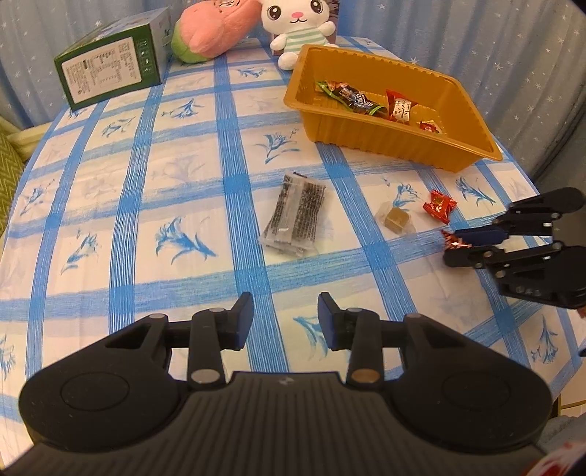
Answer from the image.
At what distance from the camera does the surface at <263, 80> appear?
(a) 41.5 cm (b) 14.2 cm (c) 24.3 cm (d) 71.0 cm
(a)
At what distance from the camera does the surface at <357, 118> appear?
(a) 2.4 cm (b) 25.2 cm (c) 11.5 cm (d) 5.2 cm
(b)
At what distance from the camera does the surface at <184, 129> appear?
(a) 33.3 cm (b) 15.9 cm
(a)
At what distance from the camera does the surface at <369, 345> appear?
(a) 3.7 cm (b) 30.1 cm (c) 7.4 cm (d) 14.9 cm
(c)
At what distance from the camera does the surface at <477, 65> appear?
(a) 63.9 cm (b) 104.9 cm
(a)
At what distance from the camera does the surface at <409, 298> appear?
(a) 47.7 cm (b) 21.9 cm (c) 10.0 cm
(b)
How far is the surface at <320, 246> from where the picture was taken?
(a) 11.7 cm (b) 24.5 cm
(b)
